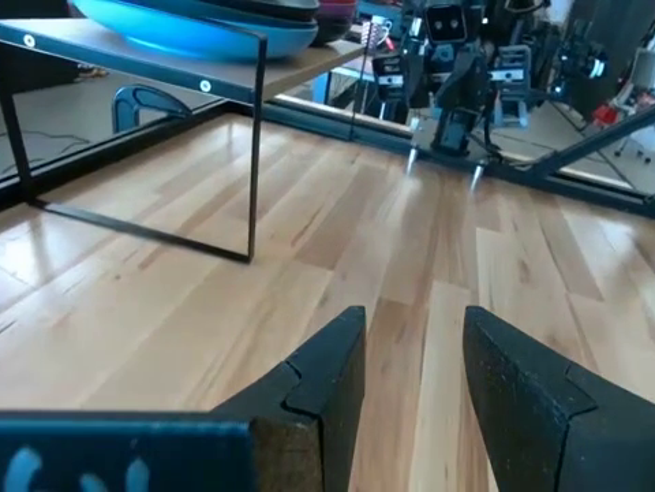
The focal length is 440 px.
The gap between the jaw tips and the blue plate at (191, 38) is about 11.3 inches.
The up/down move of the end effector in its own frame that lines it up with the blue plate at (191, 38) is 3.5 inches up.
